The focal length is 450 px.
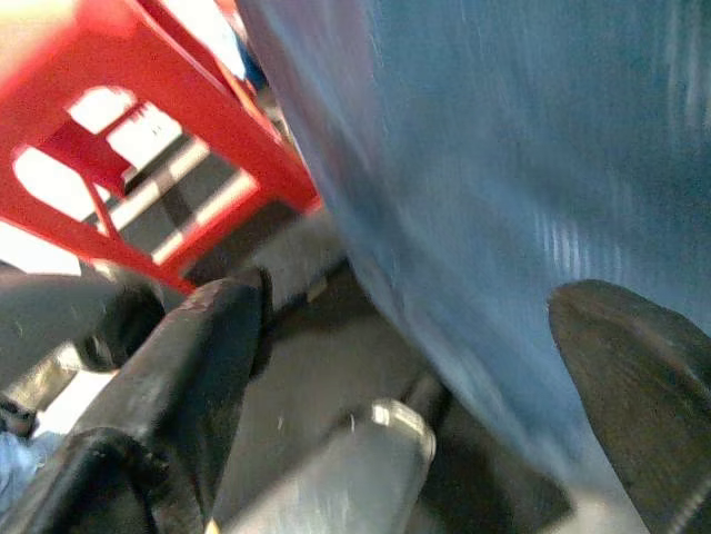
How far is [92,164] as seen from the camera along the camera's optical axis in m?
0.91

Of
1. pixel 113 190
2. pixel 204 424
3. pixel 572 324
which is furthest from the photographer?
pixel 113 190

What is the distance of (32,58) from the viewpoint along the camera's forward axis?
38.9cm

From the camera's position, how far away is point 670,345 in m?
0.07

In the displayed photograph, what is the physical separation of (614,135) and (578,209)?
28 millimetres

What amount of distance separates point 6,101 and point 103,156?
55.4 cm

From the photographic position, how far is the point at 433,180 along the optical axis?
0.569ft

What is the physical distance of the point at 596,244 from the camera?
12.4 centimetres

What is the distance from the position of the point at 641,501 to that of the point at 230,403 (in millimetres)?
69

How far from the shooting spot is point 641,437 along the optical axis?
73 mm

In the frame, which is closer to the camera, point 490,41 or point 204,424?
point 204,424

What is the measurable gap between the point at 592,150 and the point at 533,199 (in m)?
0.03

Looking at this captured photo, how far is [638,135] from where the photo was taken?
0.304 ft

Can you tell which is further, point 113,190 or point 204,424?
point 113,190

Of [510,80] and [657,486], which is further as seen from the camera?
[510,80]

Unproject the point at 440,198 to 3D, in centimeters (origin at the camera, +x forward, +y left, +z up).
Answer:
(17.8, -3.3, 2.5)

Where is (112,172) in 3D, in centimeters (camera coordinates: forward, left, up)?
(91.7, 50.1, 18.0)

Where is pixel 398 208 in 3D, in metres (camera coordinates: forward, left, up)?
(0.220, -0.020, 0.026)

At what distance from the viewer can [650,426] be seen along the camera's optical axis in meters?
0.07

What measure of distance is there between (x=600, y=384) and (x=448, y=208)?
10.4cm

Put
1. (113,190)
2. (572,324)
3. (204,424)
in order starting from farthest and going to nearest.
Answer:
1. (113,190)
2. (572,324)
3. (204,424)

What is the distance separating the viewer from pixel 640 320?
7.3 cm
